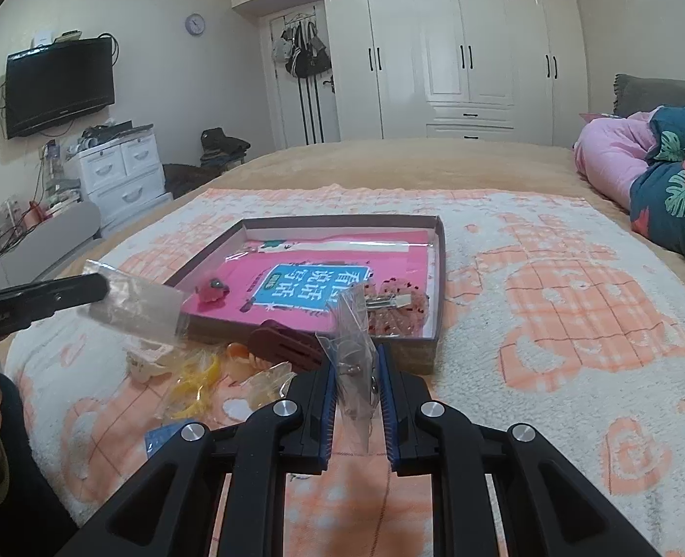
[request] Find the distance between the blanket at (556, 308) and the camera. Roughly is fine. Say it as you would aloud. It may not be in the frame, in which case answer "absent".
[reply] Twenty-four centimetres
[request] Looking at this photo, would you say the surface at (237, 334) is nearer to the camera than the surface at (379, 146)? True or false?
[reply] True
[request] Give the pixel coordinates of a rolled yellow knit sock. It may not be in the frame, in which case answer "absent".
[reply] absent
